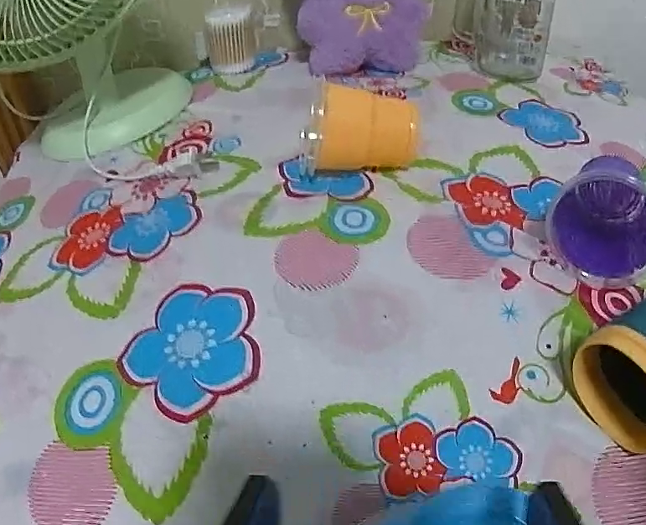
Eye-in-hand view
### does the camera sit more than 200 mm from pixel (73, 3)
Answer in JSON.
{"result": true}

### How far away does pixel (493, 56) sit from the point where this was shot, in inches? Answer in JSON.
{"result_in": 19.8}

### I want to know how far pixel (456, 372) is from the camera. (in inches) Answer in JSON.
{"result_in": 10.2}

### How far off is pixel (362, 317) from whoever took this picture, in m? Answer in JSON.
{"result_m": 0.290}

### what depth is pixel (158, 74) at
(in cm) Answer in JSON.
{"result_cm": 54.1}

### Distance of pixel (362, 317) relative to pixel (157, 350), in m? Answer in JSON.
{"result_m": 0.120}

